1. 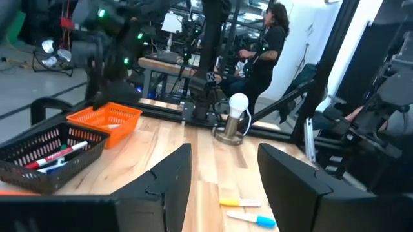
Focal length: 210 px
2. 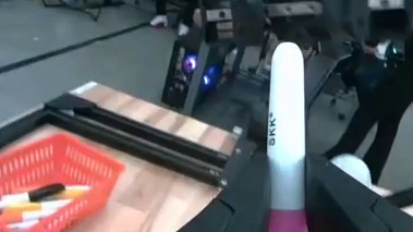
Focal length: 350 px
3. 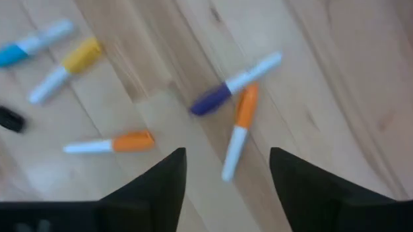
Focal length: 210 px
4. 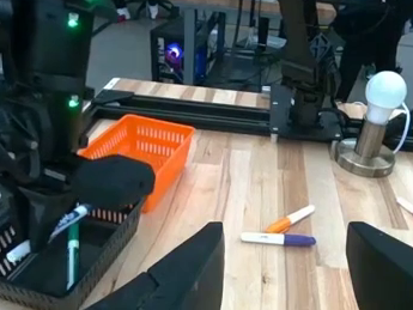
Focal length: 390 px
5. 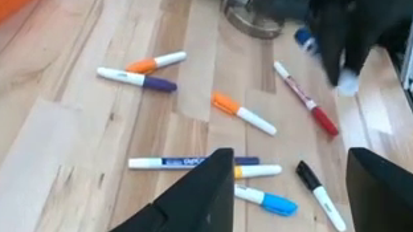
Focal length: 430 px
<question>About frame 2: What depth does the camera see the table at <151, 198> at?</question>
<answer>The table at <151, 198> sits about 20.3 in away.</answer>
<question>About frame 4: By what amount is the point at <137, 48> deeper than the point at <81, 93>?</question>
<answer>Around 129.4 in deeper.</answer>
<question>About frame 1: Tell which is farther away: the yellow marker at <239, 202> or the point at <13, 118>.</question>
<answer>The point at <13, 118>, by depth.</answer>
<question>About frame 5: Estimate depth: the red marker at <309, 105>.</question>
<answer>Looks like 21.8 in.</answer>
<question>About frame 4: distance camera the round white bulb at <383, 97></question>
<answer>21.1 in, roughly.</answer>
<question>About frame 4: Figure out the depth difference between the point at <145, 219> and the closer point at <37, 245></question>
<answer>The gap is 5.3 in.</answer>
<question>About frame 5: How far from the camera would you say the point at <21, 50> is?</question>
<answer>18.9 in from the camera.</answer>
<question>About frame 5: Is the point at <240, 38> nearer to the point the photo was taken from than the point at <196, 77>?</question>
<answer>no</answer>
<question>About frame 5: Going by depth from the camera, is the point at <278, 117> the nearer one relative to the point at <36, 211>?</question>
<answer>no</answer>
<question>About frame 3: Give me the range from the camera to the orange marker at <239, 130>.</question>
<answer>Roughly 7.0 in from the viewpoint.</answer>
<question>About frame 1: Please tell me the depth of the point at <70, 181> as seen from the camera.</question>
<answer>Close to 14.2 in.</answer>
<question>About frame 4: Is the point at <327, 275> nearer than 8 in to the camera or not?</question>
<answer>no</answer>
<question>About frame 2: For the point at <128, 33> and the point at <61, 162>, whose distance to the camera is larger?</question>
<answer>The point at <128, 33> is the farther one.</answer>
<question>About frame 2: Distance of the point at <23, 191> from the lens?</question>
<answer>It's 18.5 in away.</answer>
